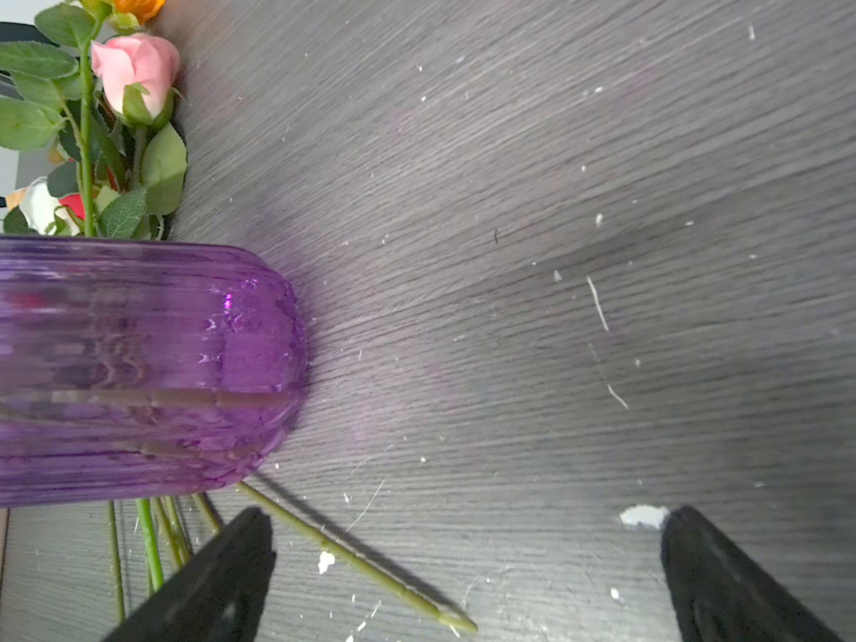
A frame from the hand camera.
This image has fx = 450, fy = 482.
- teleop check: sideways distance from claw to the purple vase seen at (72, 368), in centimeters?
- 13.5 cm to the left.
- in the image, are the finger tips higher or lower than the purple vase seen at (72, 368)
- Lower.
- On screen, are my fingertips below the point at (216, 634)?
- No.
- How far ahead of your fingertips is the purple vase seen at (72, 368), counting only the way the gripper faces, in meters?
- 0.061 m.
